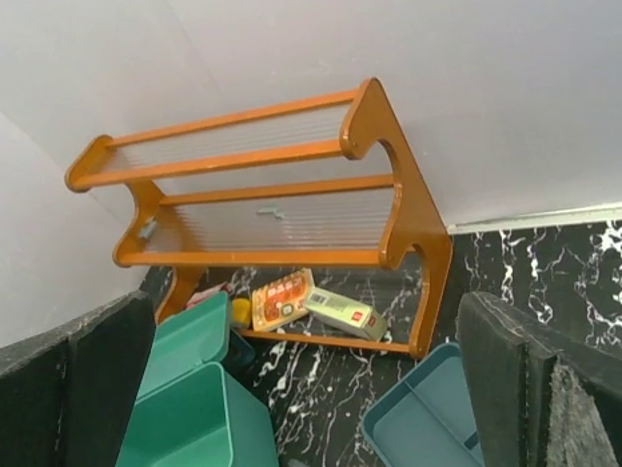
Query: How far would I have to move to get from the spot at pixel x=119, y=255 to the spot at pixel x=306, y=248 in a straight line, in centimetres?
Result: It comes to 33.9cm.
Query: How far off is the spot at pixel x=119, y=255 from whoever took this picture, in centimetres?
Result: 84.6cm from the camera.
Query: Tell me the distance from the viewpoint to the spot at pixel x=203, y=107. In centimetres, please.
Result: Somewhere near 78.8cm.
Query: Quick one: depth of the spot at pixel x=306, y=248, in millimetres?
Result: It's roughly 687mm from the lens.
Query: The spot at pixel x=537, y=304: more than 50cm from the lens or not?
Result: Yes
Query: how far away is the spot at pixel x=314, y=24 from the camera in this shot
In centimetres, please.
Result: That's 63.3cm.
